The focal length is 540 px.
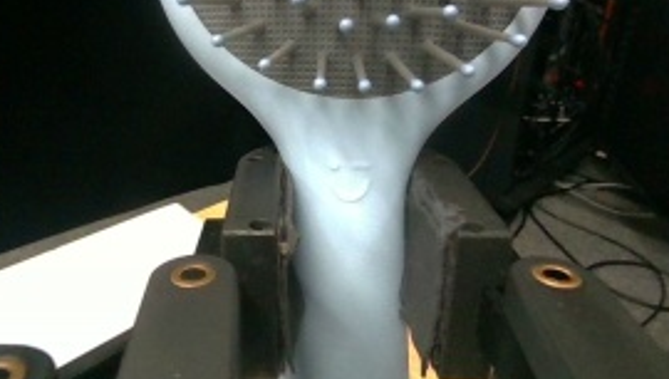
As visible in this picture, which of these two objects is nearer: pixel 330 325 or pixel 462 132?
pixel 330 325

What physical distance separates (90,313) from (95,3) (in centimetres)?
41.1

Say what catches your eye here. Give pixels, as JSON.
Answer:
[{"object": "hairbrush", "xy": [348, 201]}]

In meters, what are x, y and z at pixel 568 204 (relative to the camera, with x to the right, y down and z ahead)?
(0.780, 0.047, 1.882)

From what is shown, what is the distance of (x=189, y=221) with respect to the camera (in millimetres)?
521

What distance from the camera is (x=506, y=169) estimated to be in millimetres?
1679

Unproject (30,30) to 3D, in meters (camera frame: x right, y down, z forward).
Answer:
(-0.353, -0.184, 0.588)

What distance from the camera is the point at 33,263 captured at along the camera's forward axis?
455mm

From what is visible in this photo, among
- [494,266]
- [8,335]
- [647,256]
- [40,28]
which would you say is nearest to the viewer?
[494,266]

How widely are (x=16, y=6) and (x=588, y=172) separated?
201.2 cm

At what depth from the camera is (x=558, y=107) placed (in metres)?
1.926

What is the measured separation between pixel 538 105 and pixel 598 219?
41.2 cm

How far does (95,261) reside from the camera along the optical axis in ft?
1.512

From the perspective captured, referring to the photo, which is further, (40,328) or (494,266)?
(40,328)

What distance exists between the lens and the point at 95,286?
1.422ft

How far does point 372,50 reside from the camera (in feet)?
0.259

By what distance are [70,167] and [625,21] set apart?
187.2cm

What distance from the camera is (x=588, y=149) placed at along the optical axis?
2.130 meters
